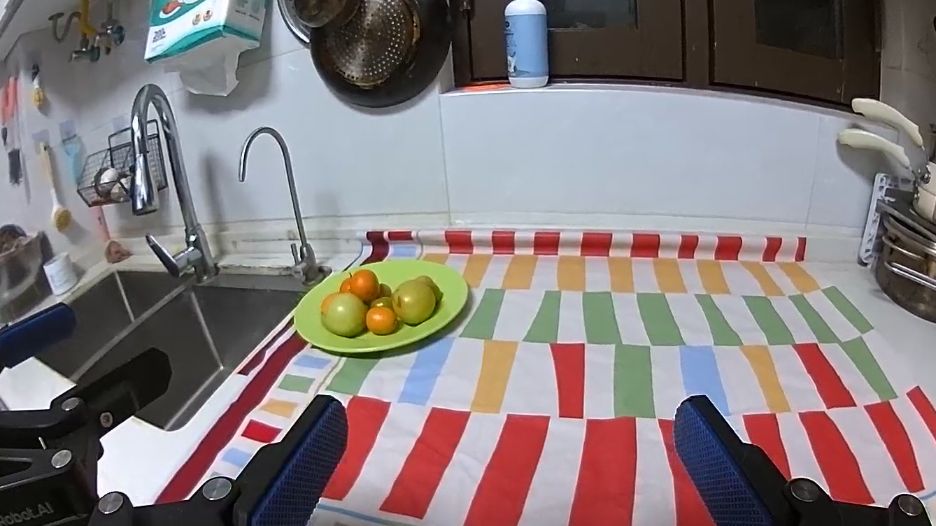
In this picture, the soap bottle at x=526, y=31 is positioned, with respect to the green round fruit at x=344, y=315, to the right.
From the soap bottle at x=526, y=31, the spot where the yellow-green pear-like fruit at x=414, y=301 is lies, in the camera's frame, 12.9 cm to the left, 37.3 cm down and 7.0 cm back.
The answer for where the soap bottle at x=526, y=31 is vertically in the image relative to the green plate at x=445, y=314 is up.
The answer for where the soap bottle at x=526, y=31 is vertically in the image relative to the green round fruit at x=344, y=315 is up.
